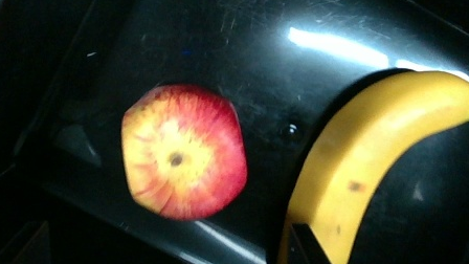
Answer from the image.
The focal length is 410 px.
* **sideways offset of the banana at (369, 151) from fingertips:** Right by 10.8 centimeters
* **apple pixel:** (183, 165)
